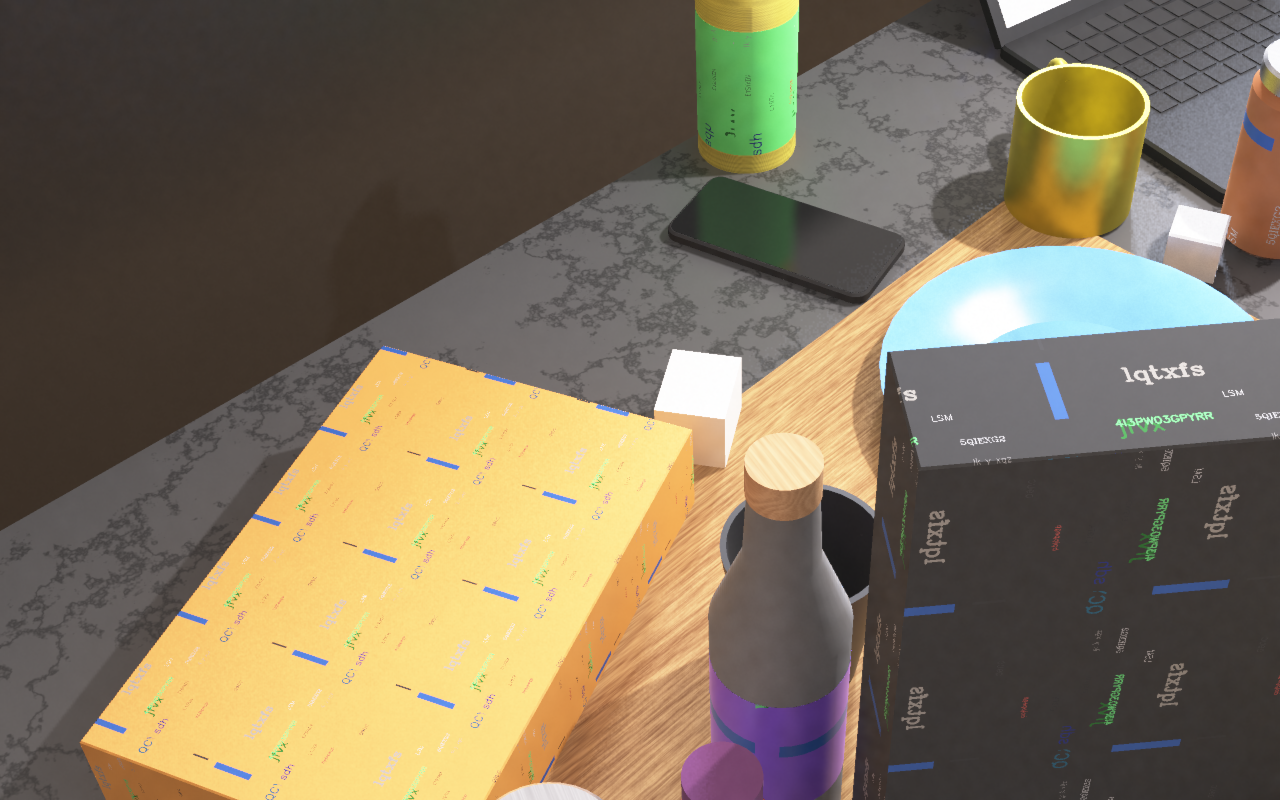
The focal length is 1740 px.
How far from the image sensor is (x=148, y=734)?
79.0 cm

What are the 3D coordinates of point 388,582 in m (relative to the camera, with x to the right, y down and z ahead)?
(-0.122, 0.089, 0.848)

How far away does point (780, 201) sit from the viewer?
1.131 metres

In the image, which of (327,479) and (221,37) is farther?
(221,37)

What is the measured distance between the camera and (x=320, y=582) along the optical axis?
850 millimetres

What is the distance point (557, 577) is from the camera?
0.846 meters

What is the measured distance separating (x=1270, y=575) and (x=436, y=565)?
407 millimetres

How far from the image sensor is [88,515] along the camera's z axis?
38.21 inches

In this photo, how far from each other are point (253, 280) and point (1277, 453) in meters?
0.806

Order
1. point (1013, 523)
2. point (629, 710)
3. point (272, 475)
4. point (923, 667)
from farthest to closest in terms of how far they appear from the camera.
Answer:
1. point (272, 475)
2. point (629, 710)
3. point (923, 667)
4. point (1013, 523)

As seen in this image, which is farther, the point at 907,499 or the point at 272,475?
the point at 272,475

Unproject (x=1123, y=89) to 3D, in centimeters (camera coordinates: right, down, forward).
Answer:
(30.3, -19.5, 109.5)

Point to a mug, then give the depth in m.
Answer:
(1072, 167), 1.063 m

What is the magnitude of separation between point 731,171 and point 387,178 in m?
0.250

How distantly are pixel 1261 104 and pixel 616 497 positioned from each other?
0.456 meters

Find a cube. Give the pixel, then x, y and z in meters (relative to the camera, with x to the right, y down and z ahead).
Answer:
(1196, 242), at (0.334, -0.095, 1.047)

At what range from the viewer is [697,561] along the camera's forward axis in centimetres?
92.5

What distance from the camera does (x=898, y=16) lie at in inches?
61.32

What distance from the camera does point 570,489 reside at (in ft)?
2.909
